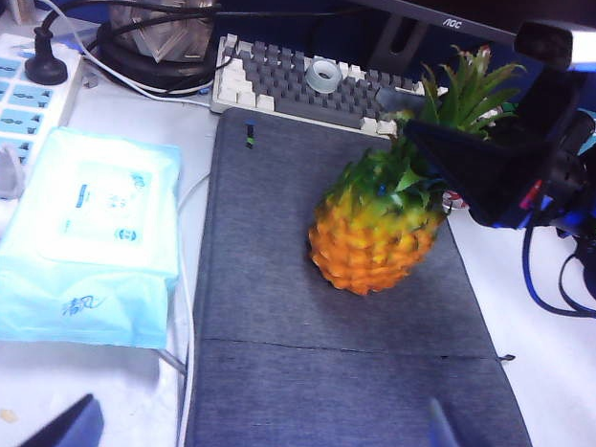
Which sits closer to the camera, the gray bag seen at 335,380 or the spot at pixel 267,187, in this frame? Answer: gray bag seen at 335,380
Give me the range from the camera to the pineapple seen at 378,236. Answer in cm. Answer: 34.4
What's the distance to the spot at pixel 5,399 from the camera position (cm)? Answer: 28.3
